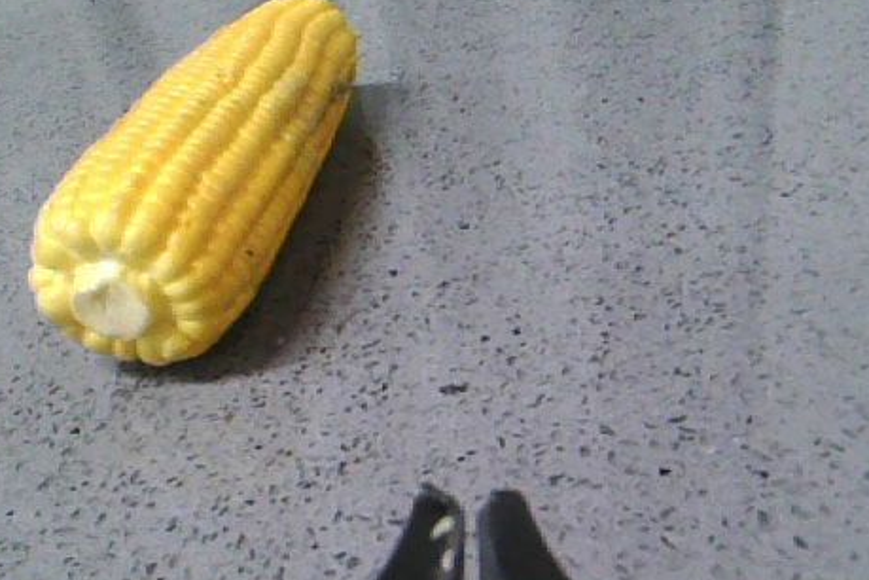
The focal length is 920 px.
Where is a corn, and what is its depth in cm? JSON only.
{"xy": [163, 228], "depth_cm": 19.8}
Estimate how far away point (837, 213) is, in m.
0.236
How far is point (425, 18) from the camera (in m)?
0.391
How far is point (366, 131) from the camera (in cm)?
31.3
